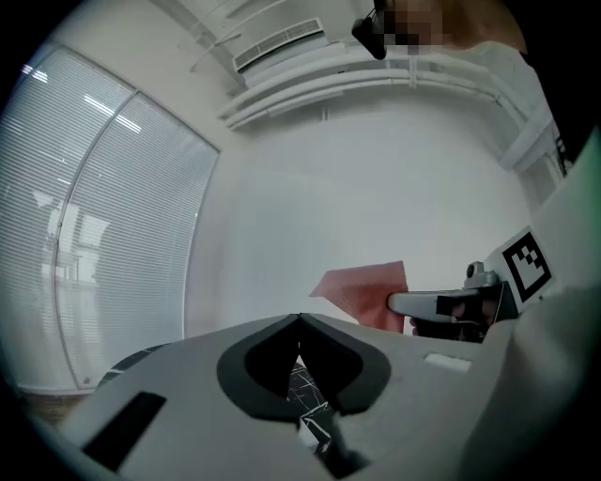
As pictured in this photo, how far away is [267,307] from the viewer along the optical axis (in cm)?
101.4

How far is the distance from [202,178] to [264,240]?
954 millimetres

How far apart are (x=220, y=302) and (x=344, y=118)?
2218mm

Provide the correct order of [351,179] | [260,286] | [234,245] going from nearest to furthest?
[351,179] → [260,286] → [234,245]

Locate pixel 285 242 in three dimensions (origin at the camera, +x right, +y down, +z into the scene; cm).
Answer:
(-11.7, 0.7, 107.4)

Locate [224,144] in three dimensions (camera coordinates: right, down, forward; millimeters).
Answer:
(-901, -1173, 1381)

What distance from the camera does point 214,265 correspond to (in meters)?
1.32

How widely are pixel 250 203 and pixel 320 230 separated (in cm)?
79.7

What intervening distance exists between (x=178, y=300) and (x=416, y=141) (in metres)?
2.40

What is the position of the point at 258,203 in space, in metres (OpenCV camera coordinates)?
(-0.393, -0.366, 1.287)

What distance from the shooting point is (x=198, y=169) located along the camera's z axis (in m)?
1.16

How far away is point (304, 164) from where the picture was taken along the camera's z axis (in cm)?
117.3

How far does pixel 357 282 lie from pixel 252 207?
131.4 centimetres

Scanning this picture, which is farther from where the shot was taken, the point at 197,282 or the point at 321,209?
the point at 197,282

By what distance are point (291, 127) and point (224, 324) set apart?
2.25 metres

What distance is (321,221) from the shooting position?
987 millimetres

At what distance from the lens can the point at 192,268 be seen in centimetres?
112.4

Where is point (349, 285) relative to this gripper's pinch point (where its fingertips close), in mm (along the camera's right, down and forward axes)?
(61, 7, 78)

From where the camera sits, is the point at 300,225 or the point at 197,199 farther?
the point at 197,199

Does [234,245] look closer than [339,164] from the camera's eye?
No

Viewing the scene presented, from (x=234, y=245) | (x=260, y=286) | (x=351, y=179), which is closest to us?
(x=351, y=179)

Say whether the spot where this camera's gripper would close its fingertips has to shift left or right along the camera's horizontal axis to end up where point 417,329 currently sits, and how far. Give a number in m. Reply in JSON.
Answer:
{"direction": "right", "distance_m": 0.146}

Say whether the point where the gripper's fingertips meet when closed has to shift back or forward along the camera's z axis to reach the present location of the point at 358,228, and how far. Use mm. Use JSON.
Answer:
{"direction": "forward", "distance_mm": 758}

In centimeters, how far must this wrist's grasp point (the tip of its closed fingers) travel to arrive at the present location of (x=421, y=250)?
90.0

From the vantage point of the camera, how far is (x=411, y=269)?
0.68m

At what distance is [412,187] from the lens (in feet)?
2.49

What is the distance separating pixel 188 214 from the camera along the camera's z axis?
1111 mm
